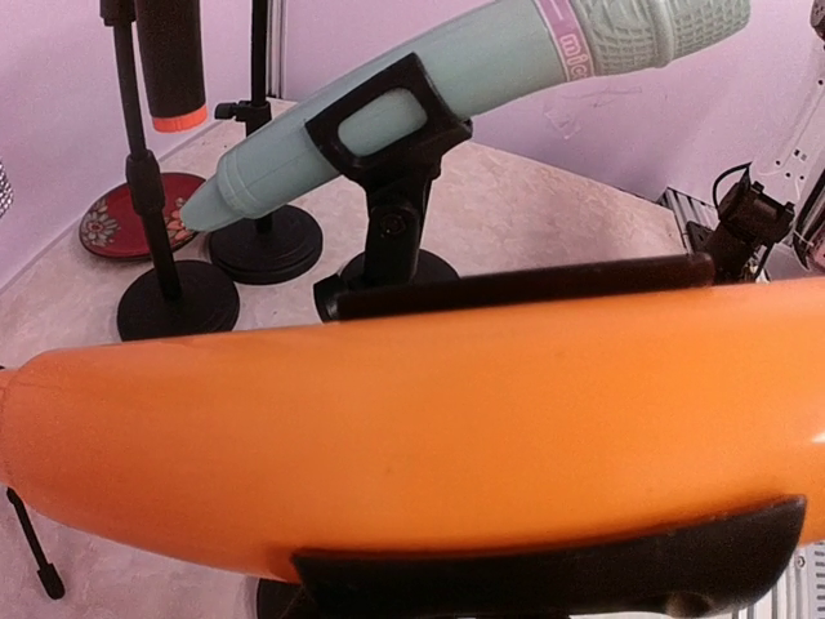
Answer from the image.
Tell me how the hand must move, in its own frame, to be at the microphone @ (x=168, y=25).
0.123 metres to the left, then 0.139 metres up, then 0.156 metres forward.

